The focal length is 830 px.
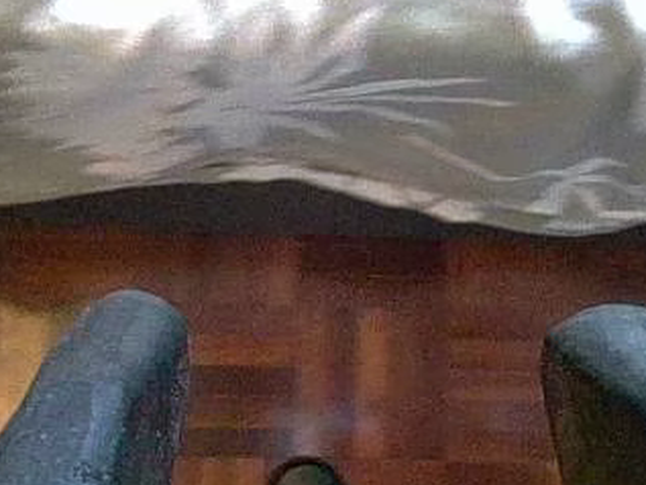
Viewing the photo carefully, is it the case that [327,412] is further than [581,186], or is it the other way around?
[327,412]

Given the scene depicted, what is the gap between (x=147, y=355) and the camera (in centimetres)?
8.1

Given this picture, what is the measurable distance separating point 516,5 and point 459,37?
2.2 centimetres

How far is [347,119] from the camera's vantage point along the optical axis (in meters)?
0.32

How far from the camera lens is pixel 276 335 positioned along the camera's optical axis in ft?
2.26

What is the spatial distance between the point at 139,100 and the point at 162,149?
1.63 inches

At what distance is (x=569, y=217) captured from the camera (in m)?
0.43

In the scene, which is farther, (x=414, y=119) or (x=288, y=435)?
(x=288, y=435)

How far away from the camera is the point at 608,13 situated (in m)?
0.30

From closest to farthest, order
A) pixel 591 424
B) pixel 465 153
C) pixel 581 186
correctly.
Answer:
1. pixel 591 424
2. pixel 465 153
3. pixel 581 186

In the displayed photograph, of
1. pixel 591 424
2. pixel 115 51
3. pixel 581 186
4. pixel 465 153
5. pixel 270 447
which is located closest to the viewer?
pixel 591 424

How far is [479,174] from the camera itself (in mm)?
380

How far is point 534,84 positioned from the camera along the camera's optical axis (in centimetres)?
31.2

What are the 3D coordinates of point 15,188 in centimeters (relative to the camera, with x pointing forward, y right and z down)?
(38.9, -14.7, -2.5)

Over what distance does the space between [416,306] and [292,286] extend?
0.11 m

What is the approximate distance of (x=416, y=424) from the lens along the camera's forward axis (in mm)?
695

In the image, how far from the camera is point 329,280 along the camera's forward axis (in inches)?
27.60

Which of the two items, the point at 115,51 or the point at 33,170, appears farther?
the point at 33,170

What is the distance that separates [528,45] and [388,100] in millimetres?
54

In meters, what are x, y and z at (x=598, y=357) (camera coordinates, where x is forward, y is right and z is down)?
(0.089, 0.030, 0.013)

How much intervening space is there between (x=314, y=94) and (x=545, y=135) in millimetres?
102

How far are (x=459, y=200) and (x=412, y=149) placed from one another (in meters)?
0.07

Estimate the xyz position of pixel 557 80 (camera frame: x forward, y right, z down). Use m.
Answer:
(0.311, 0.087, -0.060)
